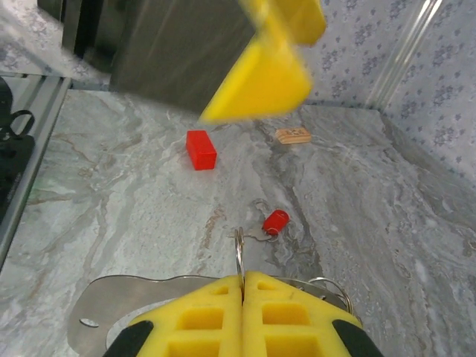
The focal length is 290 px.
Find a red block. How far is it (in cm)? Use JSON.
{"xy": [202, 152], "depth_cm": 40.8}
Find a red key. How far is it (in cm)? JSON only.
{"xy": [278, 219], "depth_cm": 36.8}
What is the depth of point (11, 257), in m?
0.270
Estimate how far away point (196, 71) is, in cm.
8.6
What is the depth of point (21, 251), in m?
0.277
